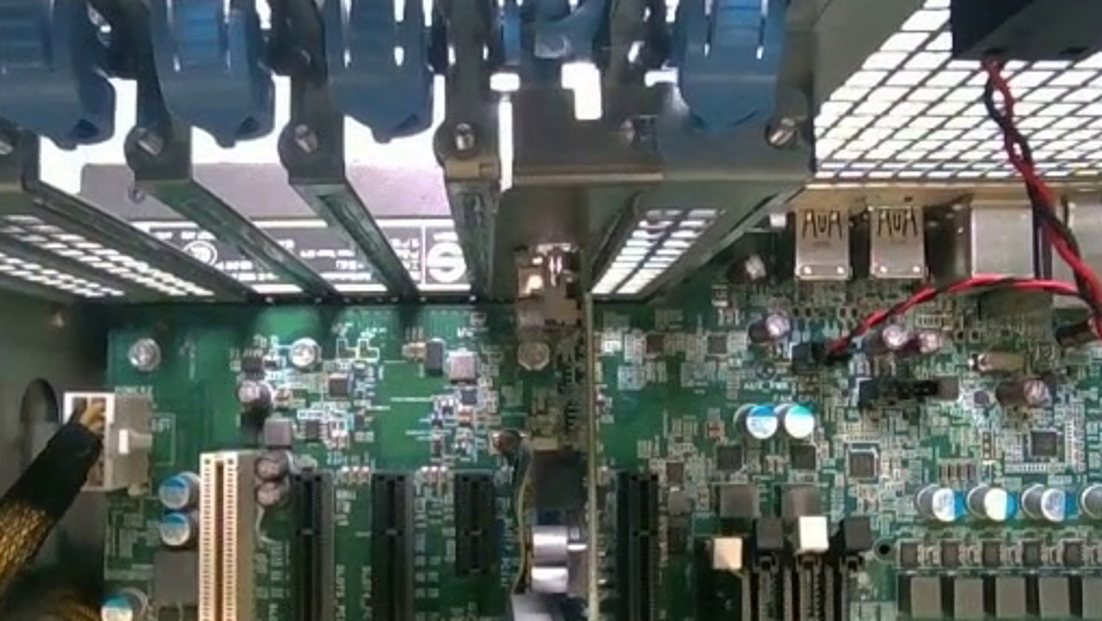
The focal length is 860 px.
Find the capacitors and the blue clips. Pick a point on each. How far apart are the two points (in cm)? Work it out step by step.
Capacitors: at (775, 420), depth ≈ 21.0 cm
Blue clips: at (359, 57), depth ≈ 9.7 cm
Gap in the image plane ≈ 9.8 cm
Depth gap = 21.0 - 9.7 = 11.3 cm
Straight-line distance = √(gap in the image plane² + depth gap²) = √(9.8² + 11.3²) = 15.0 cm
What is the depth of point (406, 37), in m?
0.10
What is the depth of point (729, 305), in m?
0.22
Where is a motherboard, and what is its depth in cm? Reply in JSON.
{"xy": [831, 480], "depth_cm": 21.5}
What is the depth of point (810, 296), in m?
0.22
